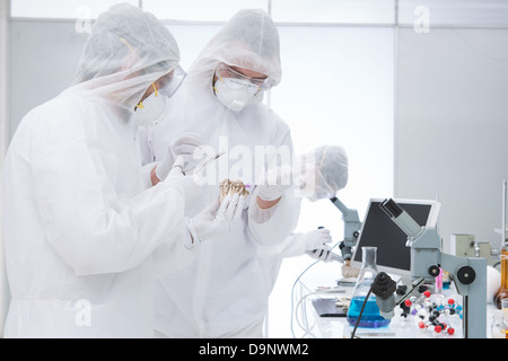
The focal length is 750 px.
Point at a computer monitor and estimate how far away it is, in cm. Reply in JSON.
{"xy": [392, 235], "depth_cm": 208.9}
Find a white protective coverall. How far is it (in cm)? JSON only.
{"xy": [236, 134], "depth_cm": 208.3}
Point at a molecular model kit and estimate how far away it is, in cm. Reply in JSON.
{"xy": [432, 314], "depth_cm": 195.5}
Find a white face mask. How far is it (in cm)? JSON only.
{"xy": [237, 93], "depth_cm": 198.2}
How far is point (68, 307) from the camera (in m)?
1.604
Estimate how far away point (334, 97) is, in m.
2.424
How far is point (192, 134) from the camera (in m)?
2.032
